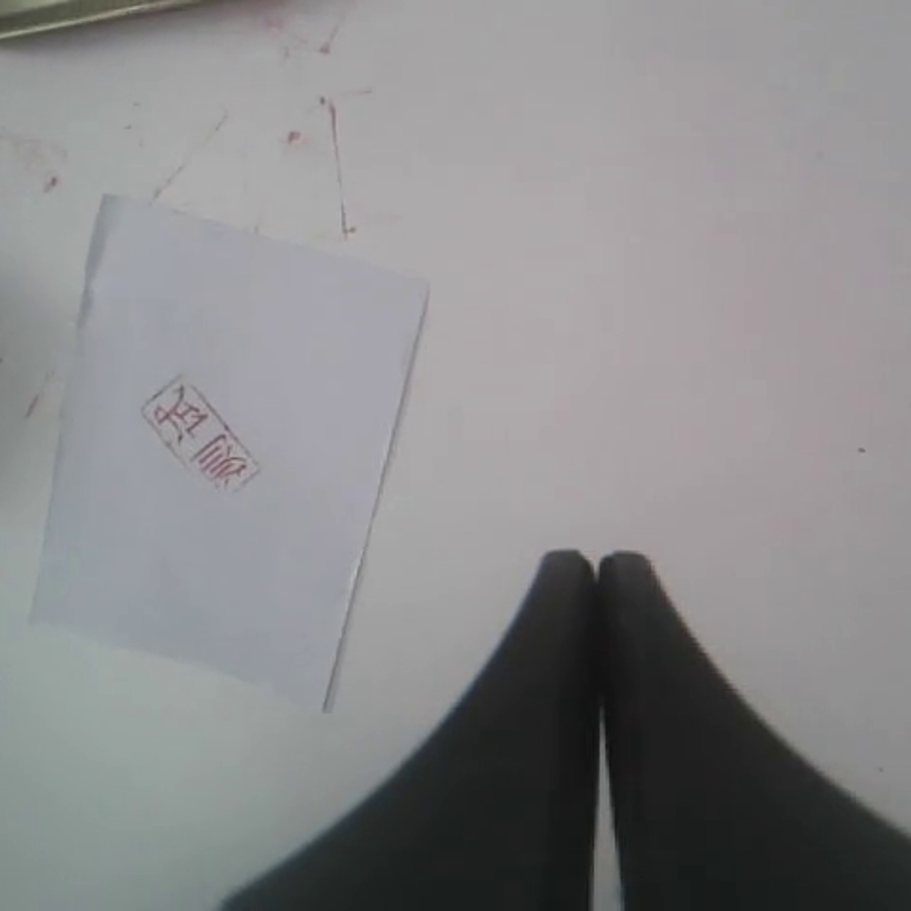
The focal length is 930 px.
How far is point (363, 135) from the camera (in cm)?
28.7
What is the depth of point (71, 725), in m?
0.313
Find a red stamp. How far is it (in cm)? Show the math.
Position in the image: (186, 422)
Endpoints: (160, 393), (241, 486)
Size in the image = sqrt((241 - 160)^2 + (486 - 393)^2) = 123 px
True size: about 3.9 cm
Depth = focal length * true size / size in the image = 930 * 3.9 / 123 = 29.5 cm
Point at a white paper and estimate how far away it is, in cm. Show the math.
Position in the image: (240, 378)
Endpoints: (163, 654), (267, 242)
Size in the image = sqrt((267 - 163)^2 + (654 - 242)^2) = 425 px
True size: about 13.8 cm
Depth = focal length * true size / size in the image = 930 * 13.8 / 425 = 30.2 cm
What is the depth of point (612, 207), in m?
0.281
